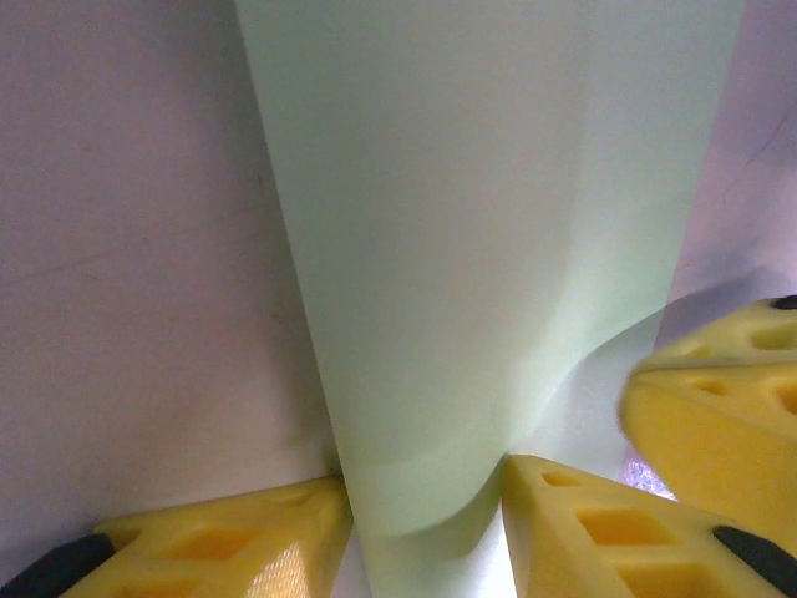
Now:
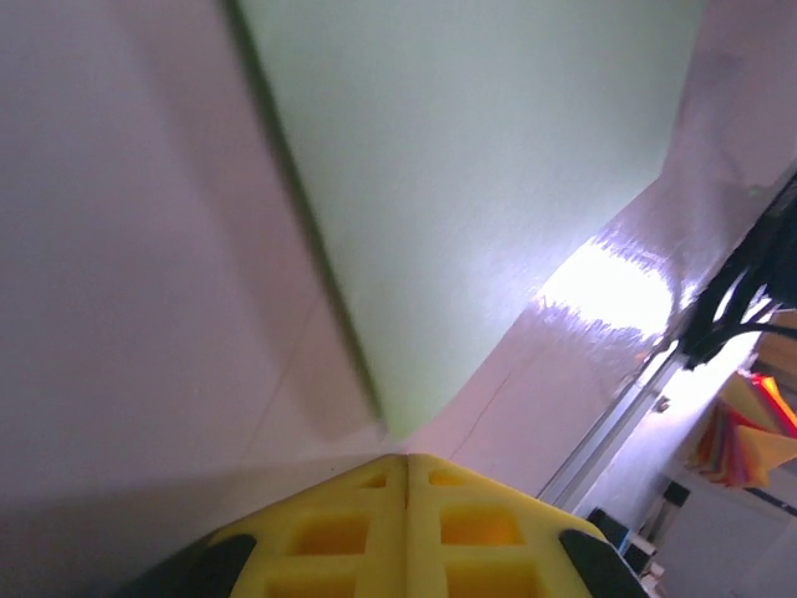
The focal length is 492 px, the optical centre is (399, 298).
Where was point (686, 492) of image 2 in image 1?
out of view
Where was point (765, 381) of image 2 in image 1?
out of view
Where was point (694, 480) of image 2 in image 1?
out of view
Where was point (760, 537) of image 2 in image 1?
out of view
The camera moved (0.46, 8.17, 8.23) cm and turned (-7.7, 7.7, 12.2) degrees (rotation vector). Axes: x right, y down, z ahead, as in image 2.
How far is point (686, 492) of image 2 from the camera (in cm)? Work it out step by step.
Same point in image 1: out of view, so can't triangulate
Depth ~ 67.2 cm
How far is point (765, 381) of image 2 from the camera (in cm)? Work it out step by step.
Same point in image 1: out of view, so can't triangulate
Depth ~ 61.3 cm
